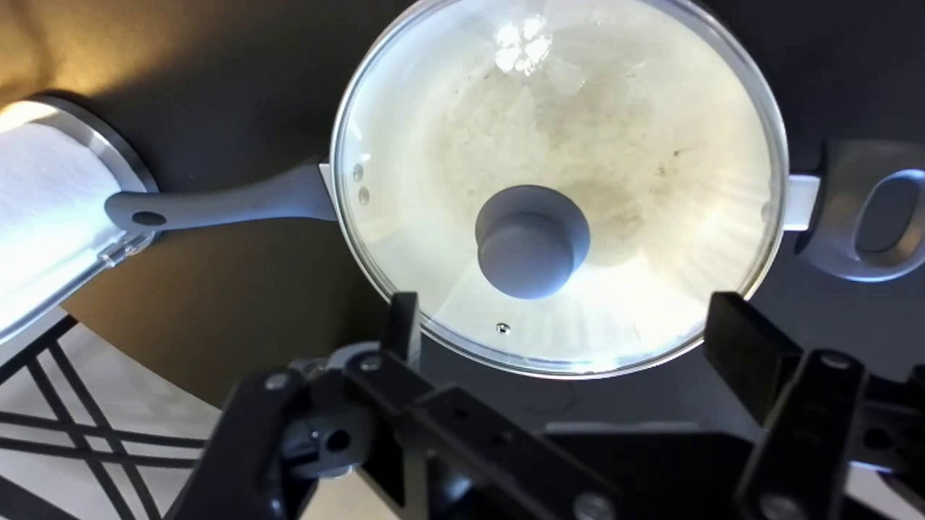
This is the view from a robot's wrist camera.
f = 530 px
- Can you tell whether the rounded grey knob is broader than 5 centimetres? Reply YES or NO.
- YES.
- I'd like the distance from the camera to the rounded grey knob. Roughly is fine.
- Approx. 28 centimetres.
